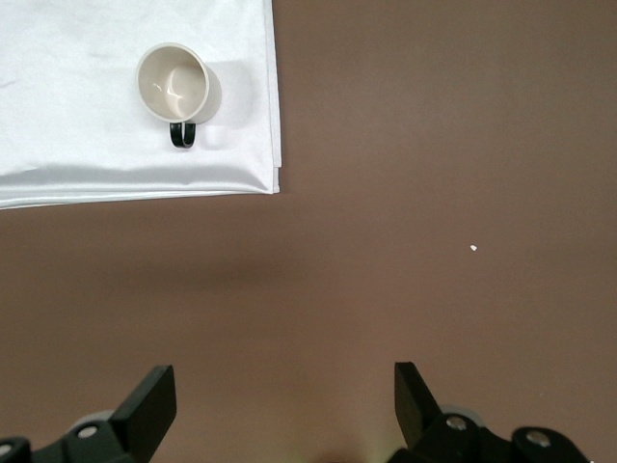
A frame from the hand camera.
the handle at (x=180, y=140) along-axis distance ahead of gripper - 36.7 cm.
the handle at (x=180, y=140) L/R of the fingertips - Left.
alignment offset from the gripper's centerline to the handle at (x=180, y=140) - 16.4 cm left / 14.6 cm up.
